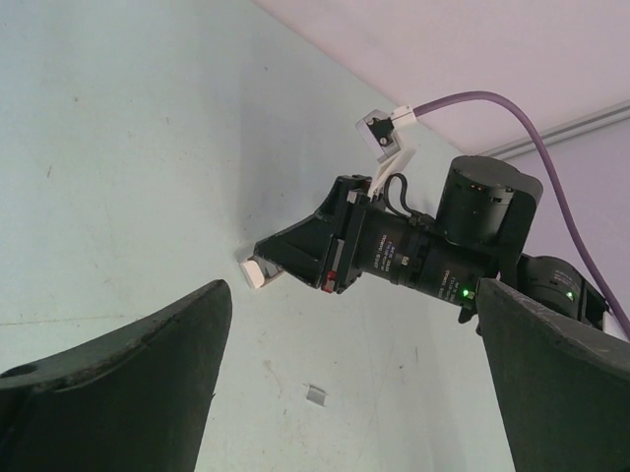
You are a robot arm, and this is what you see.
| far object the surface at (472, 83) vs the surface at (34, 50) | surface at (472, 83) |
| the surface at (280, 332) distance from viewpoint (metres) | 0.448 |
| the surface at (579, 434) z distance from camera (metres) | 0.076 |
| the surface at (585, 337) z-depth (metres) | 0.085 |
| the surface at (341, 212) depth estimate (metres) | 0.350 |
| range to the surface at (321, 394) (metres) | 0.468 |
